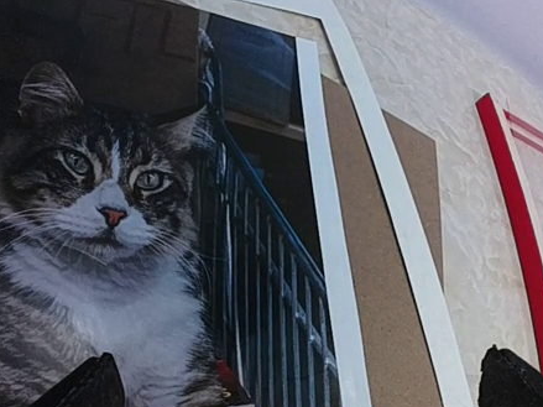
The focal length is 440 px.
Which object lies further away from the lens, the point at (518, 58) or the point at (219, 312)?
the point at (518, 58)
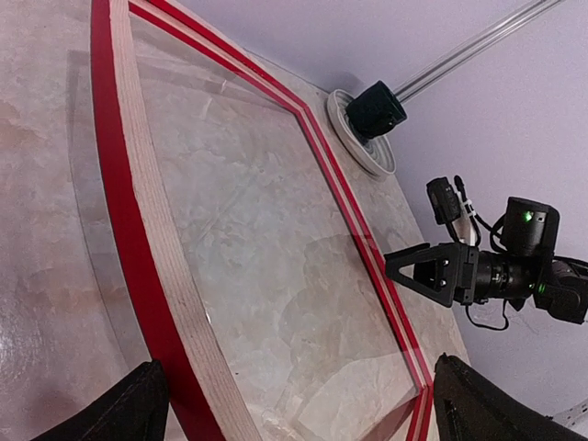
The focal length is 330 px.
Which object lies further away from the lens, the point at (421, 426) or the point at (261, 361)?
the point at (421, 426)
